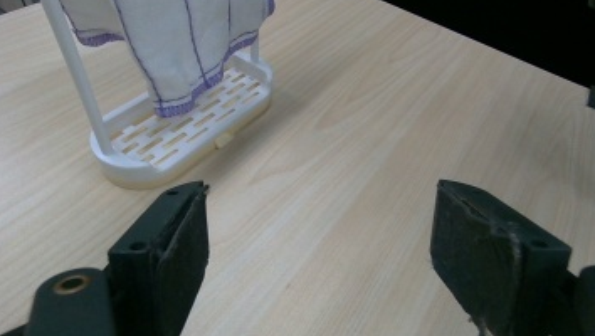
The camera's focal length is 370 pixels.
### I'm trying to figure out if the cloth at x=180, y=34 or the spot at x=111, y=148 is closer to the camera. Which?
cloth at x=180, y=34

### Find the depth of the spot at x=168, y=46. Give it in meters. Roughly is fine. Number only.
0.20

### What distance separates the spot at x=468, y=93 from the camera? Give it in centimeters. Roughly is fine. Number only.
39

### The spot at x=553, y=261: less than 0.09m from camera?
Yes.

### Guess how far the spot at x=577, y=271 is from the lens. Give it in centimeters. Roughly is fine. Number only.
27

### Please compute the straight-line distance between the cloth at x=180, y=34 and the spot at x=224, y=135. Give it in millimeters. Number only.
104

